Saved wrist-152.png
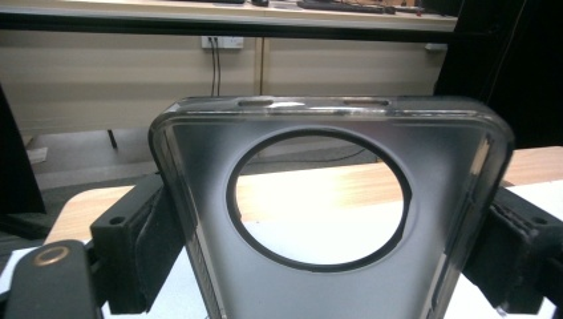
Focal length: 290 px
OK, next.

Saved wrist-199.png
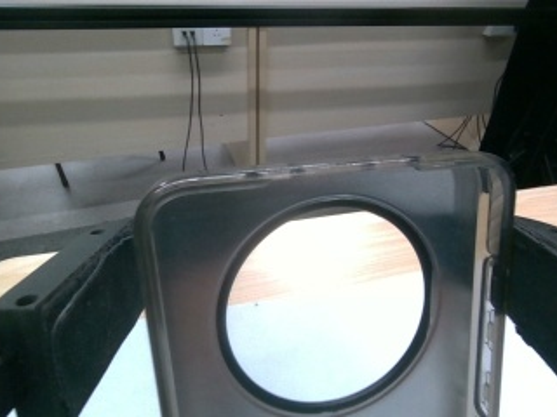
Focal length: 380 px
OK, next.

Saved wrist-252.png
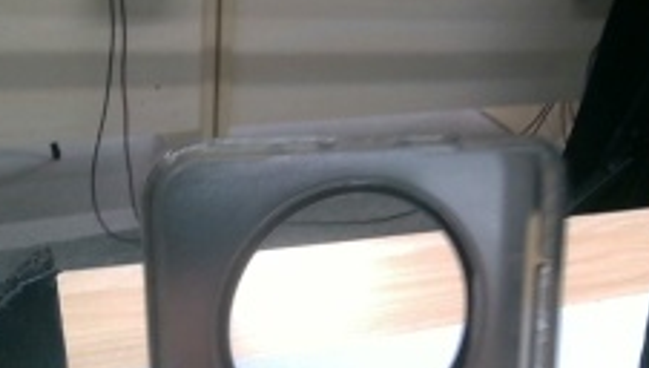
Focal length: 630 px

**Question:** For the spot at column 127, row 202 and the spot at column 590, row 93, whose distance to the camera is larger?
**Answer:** The spot at column 127, row 202

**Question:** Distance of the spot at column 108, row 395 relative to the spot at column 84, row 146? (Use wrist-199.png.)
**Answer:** 46.6 inches

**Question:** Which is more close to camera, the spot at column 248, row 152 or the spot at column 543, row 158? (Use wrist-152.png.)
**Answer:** The spot at column 248, row 152

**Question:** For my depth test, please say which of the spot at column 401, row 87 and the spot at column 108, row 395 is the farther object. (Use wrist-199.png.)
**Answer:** The spot at column 401, row 87

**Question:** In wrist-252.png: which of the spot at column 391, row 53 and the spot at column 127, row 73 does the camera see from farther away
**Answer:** The spot at column 391, row 53

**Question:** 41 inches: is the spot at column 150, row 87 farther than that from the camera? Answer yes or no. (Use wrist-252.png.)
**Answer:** Yes

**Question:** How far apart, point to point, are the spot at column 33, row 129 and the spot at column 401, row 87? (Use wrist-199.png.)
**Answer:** 50.3 inches

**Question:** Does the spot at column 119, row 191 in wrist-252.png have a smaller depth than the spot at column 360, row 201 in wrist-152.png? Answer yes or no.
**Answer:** No

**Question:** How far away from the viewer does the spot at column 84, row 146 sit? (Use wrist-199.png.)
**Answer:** 47.4 inches

